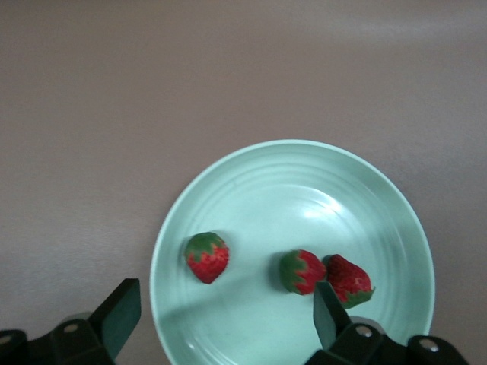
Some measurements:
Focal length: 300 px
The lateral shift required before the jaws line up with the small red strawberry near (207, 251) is 0.016 meters to the left.
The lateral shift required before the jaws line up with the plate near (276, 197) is 0.034 meters to the right.
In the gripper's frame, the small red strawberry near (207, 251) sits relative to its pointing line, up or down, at 0.015 meters up.
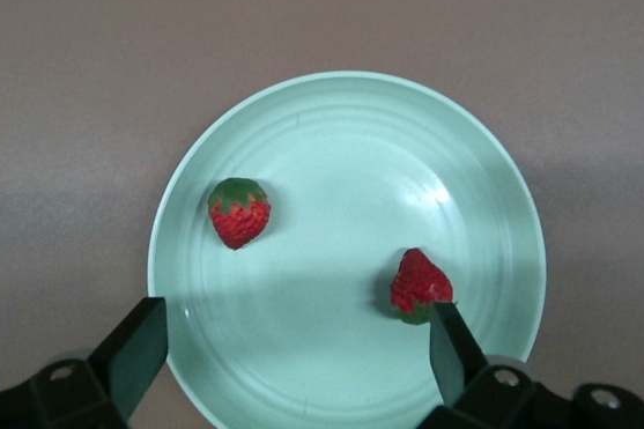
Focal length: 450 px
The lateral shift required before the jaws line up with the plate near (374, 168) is 0.036 meters to the right.
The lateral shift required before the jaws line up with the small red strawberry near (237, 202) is 0.033 meters to the left.
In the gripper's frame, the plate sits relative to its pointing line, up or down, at 0.048 meters up.
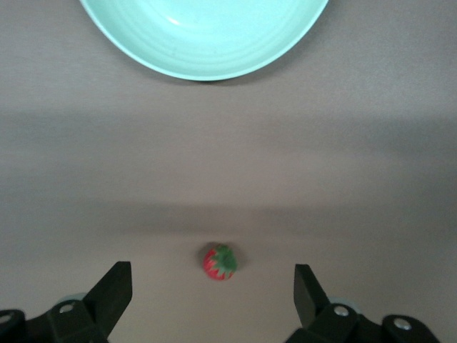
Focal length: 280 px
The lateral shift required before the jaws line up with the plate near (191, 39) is 0.022 meters to the left.
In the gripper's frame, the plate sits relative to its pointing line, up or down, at 0.164 meters up.
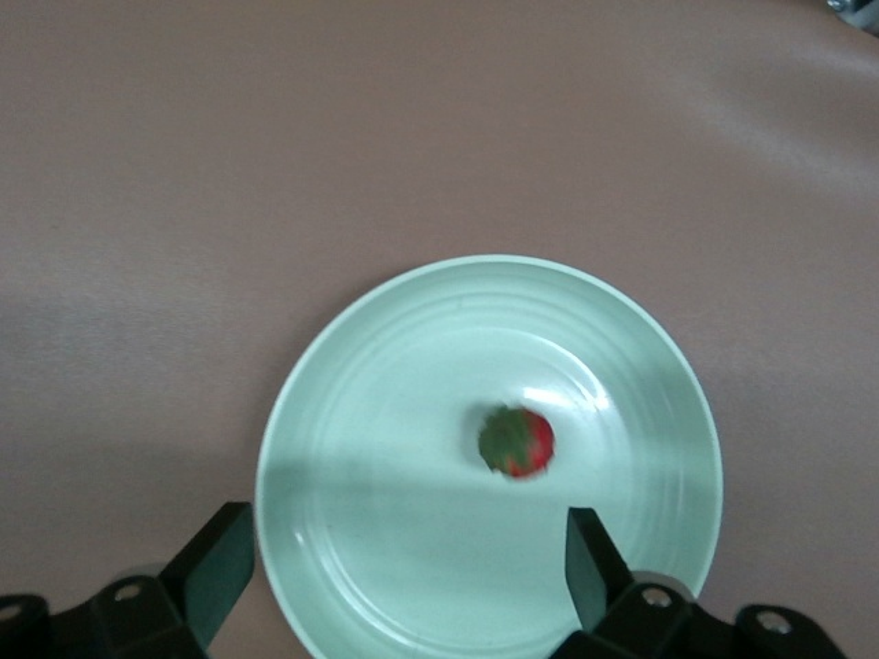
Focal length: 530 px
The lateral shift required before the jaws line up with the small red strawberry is 0.041 meters to the right.
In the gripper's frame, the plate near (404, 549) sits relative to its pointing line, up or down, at 0.039 meters down.
